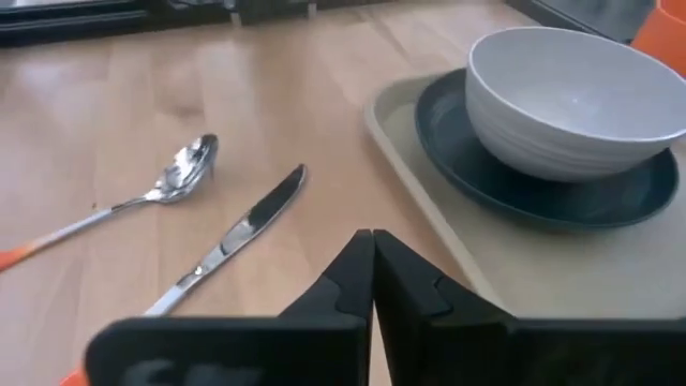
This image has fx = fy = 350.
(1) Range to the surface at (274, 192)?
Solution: 266 mm
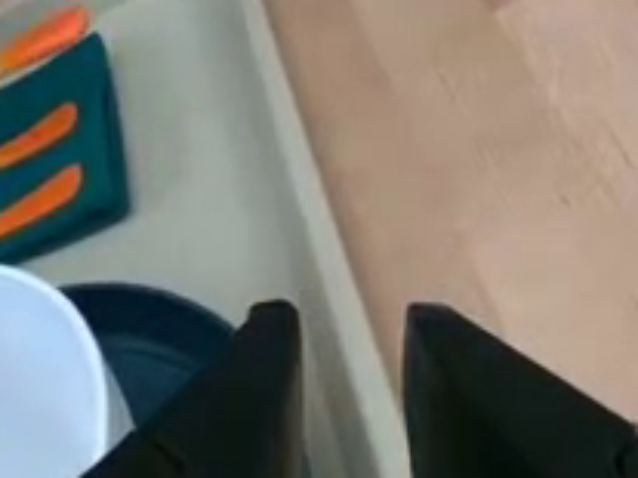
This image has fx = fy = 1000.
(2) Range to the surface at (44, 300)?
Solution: 263 mm
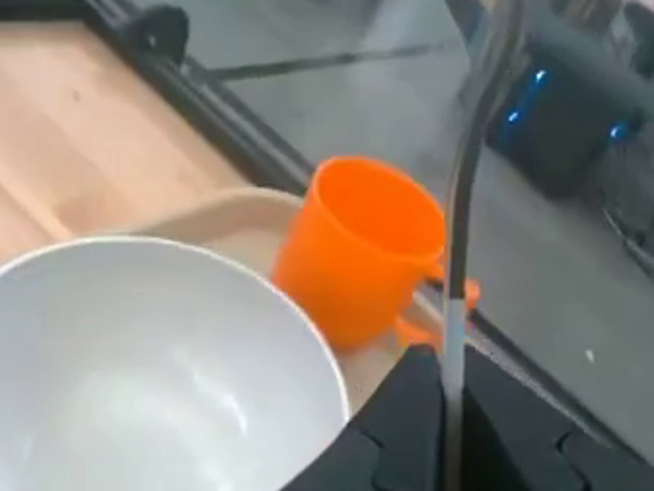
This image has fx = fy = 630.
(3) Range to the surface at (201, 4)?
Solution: 2541 mm
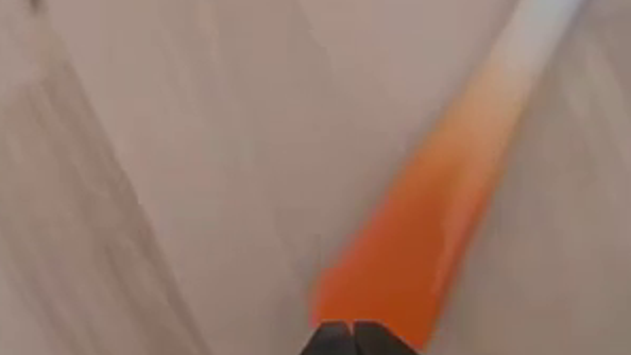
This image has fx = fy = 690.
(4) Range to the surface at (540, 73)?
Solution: 111 mm
